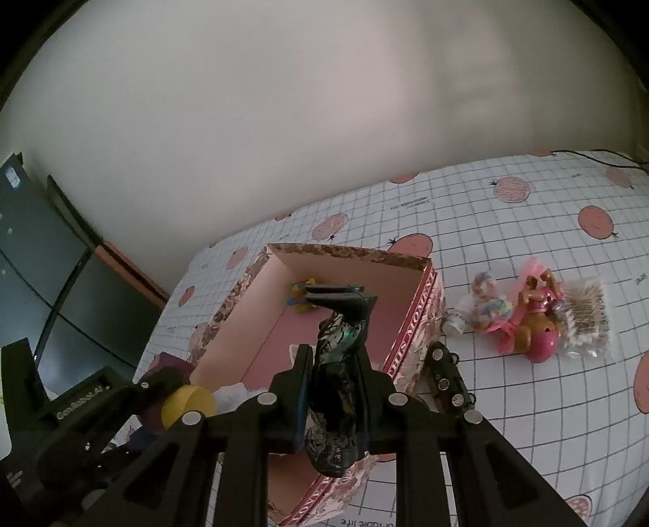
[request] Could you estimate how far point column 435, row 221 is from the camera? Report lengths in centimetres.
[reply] It's roughly 32.5 centimetres from the lens.
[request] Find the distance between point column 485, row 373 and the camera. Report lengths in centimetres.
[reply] 18.2 centimetres, roughly.
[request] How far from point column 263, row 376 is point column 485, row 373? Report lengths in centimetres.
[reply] Close to 26.3 centimetres.
